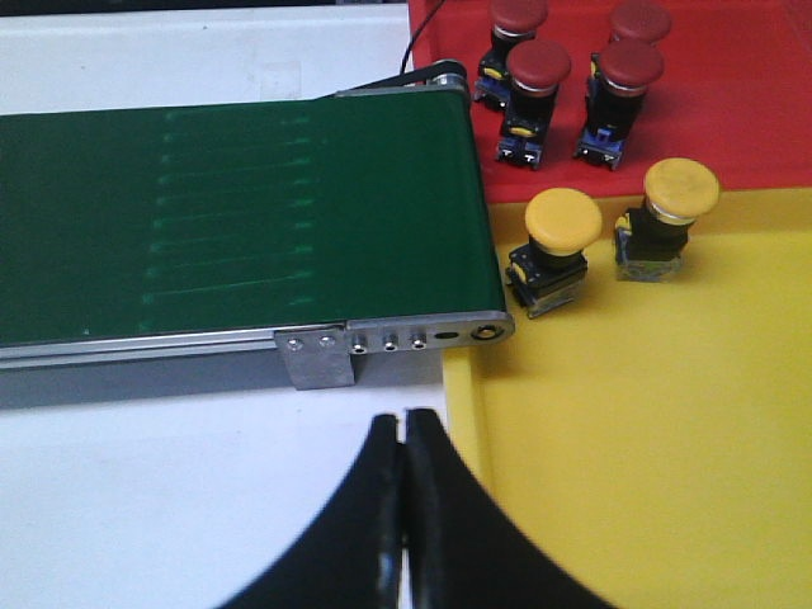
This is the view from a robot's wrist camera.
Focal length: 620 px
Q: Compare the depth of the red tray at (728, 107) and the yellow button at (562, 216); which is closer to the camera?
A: The yellow button
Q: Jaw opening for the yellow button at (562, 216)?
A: 3.7cm
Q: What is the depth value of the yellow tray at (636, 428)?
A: 33.3cm
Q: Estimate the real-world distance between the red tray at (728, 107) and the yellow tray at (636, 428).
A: 26.4cm
